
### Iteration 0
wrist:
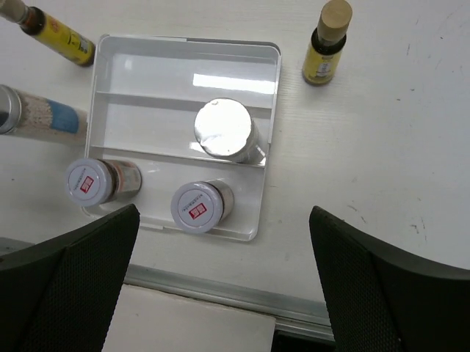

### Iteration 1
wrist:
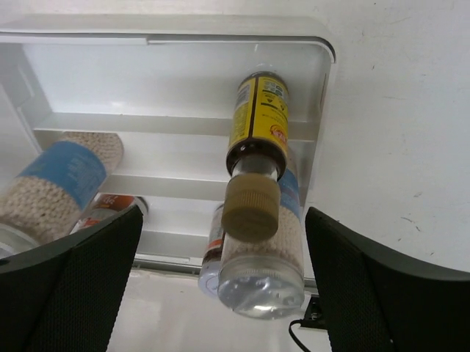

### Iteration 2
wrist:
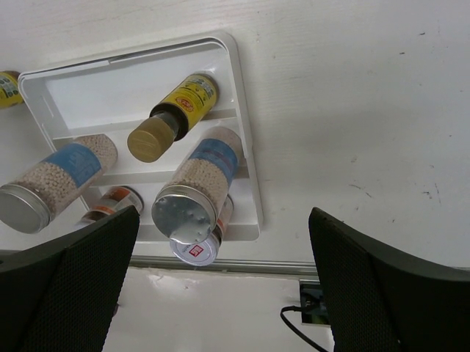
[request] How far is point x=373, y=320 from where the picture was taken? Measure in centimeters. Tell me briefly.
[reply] Approximately 8 centimeters.
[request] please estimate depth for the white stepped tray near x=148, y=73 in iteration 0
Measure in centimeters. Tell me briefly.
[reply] 44 centimeters or so.
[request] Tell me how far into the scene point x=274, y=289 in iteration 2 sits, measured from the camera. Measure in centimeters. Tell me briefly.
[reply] The camera is 51 centimeters from point x=274, y=289 in iteration 2.
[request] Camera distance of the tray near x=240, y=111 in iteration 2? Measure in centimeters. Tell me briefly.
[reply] About 31 centimeters.
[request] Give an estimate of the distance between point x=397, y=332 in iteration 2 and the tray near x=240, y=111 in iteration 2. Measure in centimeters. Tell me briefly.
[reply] It's about 27 centimeters.
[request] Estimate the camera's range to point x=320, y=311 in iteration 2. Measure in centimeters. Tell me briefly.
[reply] Somewhere near 51 centimeters.
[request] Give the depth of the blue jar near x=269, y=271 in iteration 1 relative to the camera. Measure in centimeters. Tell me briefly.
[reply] Approximately 17 centimeters.
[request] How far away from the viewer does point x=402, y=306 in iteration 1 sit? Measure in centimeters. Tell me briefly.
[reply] Looks like 6 centimeters.
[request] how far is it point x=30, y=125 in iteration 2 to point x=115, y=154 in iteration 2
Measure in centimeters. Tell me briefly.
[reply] Around 15 centimeters.
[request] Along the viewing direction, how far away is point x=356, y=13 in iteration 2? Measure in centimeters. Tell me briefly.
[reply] About 28 centimeters.
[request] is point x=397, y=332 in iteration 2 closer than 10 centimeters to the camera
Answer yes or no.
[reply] Yes.
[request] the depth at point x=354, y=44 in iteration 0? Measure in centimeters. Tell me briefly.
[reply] About 40 centimeters from the camera.
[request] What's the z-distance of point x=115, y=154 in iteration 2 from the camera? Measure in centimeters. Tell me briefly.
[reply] 41 centimeters from the camera.
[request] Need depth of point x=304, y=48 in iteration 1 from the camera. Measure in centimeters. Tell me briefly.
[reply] It's about 23 centimeters away.
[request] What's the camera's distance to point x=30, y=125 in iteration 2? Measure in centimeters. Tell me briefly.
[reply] 43 centimeters.
